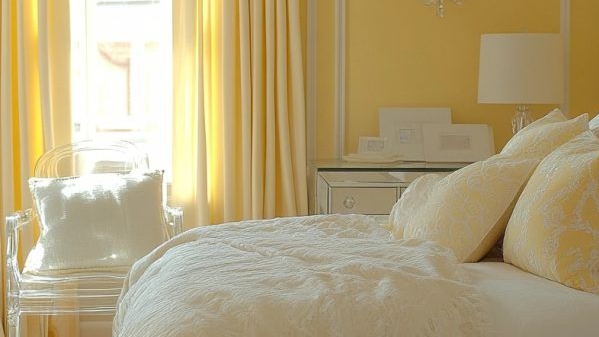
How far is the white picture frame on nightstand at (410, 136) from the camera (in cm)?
496.9
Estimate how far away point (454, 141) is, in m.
4.91
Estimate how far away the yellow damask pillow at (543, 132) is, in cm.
318.7
